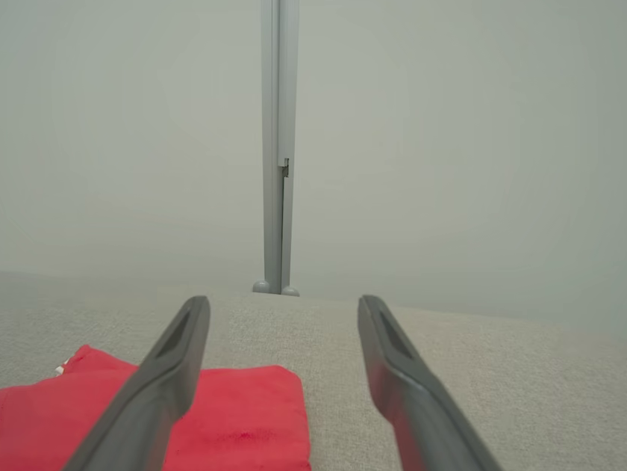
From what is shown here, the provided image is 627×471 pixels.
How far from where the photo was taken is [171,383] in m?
0.073

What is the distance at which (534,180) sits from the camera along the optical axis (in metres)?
0.680

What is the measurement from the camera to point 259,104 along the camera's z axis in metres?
0.706

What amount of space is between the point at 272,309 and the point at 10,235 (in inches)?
32.99

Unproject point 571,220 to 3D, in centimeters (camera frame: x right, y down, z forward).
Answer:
(45.3, -2.5, 69.1)

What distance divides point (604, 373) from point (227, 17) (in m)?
0.737

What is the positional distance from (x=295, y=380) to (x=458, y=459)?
223 mm

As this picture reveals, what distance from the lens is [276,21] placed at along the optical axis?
26.09 inches

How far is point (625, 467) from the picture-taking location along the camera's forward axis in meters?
0.246

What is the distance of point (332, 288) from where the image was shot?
79.0cm

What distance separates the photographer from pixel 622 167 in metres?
0.655

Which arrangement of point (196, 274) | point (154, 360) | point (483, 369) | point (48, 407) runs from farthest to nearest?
point (196, 274), point (483, 369), point (48, 407), point (154, 360)

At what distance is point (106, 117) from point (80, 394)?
680 millimetres

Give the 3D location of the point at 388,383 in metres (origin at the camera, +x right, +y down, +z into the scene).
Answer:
(0.016, 0.032, 0.078)

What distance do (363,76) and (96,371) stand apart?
605 mm

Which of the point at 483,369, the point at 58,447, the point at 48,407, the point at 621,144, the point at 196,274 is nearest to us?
the point at 58,447

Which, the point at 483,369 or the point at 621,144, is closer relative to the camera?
the point at 483,369

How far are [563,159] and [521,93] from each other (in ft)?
0.437

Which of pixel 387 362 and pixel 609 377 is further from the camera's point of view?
pixel 609 377

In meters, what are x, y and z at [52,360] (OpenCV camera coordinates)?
(-0.234, 0.111, 0.296)

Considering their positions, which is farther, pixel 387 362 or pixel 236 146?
pixel 236 146

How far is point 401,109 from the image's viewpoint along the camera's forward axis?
2.201 ft

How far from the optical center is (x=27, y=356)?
29.8 centimetres
